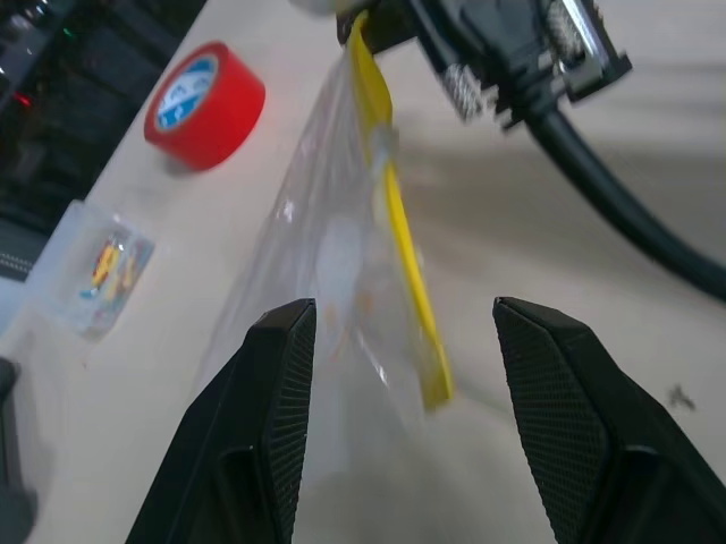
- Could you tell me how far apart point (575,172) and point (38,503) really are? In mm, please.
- 409 mm
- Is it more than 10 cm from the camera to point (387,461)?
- yep
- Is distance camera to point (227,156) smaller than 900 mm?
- yep
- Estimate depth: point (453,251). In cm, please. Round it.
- 21 cm
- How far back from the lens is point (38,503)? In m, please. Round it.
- 0.33 m
